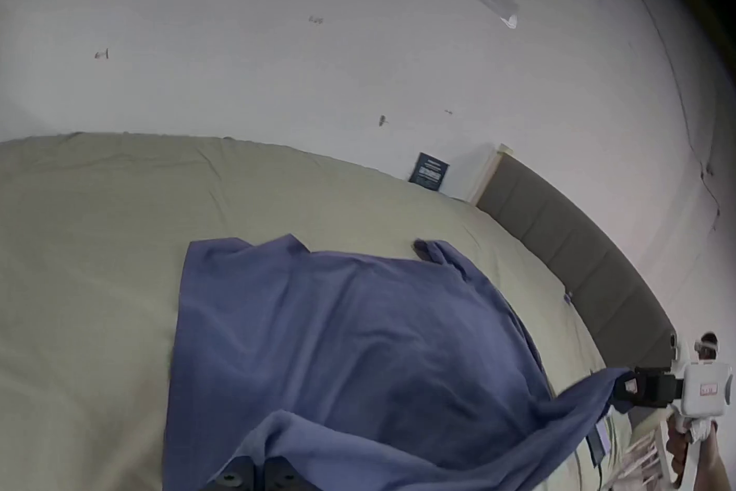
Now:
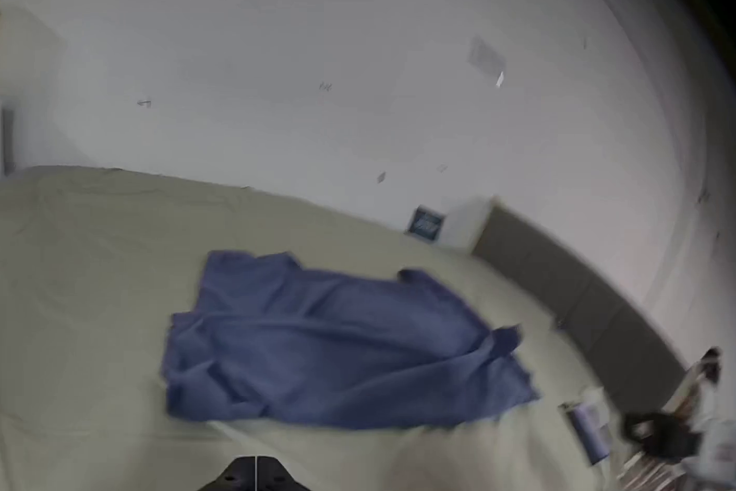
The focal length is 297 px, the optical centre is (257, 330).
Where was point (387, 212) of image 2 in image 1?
[387, 161]
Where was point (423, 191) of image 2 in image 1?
[426, 138]
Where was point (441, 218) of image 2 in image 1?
[443, 167]
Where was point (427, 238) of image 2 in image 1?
[430, 188]
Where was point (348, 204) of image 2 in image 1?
[344, 151]
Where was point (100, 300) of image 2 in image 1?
[54, 353]
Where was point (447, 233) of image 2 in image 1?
[450, 183]
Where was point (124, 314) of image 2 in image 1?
[86, 373]
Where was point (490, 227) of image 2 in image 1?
[496, 178]
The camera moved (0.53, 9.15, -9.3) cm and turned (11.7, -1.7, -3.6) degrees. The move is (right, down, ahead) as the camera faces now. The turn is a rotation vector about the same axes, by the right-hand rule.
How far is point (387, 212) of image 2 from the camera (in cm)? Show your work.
In image 1: (387, 161)
Lens distortion: too large to triangulate
Depth by eye ≈ 118.1 cm
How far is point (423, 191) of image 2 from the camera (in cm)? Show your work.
In image 1: (426, 138)
Lens distortion: too large to triangulate
Depth by eye ≈ 111.5 cm
